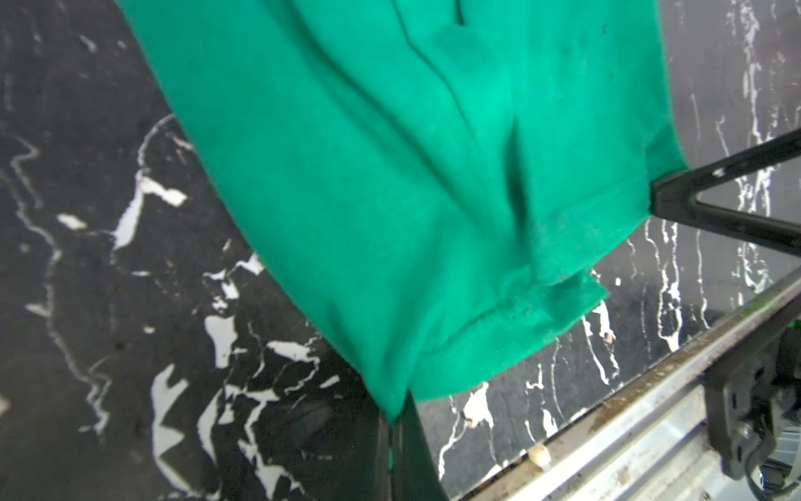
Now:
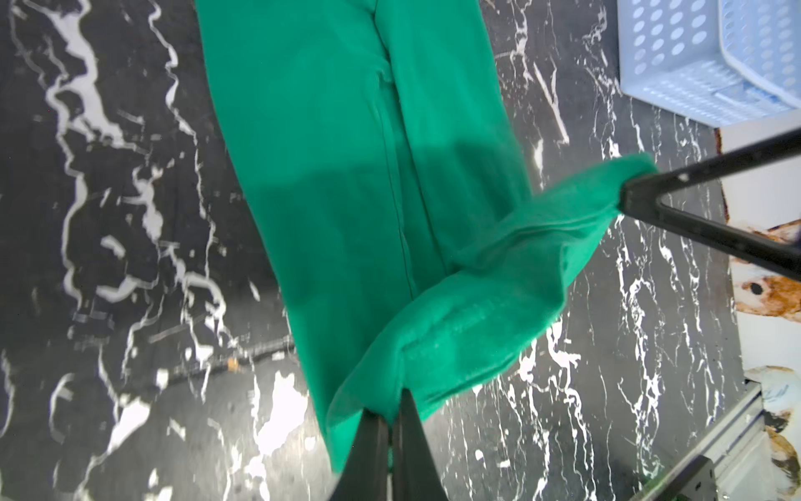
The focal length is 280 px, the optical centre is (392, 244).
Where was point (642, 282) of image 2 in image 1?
out of view
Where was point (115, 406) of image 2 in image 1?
out of view
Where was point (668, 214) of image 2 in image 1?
moved
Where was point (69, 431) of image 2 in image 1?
out of view
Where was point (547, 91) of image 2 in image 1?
out of view
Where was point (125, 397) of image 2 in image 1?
out of view
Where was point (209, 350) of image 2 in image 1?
out of view
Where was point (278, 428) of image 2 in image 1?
out of view
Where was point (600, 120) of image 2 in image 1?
out of view
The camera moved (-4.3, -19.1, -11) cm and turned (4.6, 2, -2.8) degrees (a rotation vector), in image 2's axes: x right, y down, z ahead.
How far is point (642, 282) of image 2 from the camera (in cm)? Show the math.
Match in image 1: out of view, so can't triangulate
Depth ≈ 32.4 cm
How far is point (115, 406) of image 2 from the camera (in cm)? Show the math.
Match in image 1: out of view, so can't triangulate
Depth ≈ 13.7 cm
